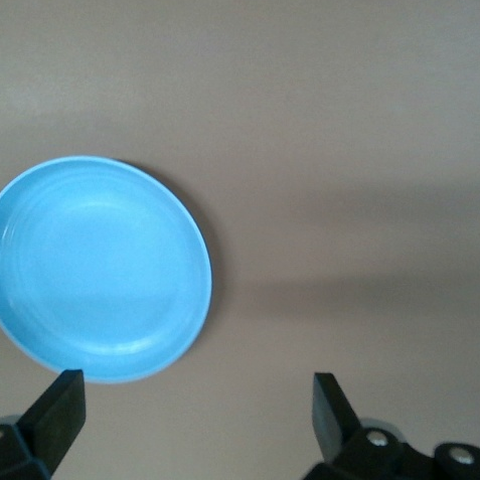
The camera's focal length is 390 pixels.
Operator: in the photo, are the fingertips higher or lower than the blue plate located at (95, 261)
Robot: Lower
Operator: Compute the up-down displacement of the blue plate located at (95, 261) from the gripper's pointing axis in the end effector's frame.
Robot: Up by 2.0 cm
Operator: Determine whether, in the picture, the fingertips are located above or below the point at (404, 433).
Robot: Above
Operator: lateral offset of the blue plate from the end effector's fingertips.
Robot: Left by 10.5 cm
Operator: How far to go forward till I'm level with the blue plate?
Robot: 18.4 cm
